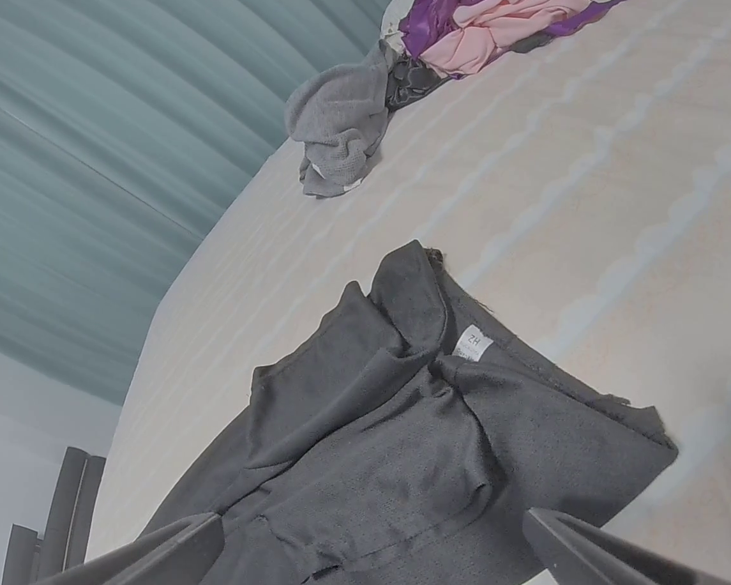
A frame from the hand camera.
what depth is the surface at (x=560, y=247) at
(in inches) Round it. That's 7 in.
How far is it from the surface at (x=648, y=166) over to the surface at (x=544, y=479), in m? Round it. 0.19 m
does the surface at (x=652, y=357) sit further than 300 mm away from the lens No.
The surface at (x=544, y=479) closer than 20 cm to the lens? Yes.
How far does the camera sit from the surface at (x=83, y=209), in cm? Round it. The depth is 139 cm.
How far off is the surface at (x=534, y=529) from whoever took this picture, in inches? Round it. Somewhere near 3 in.
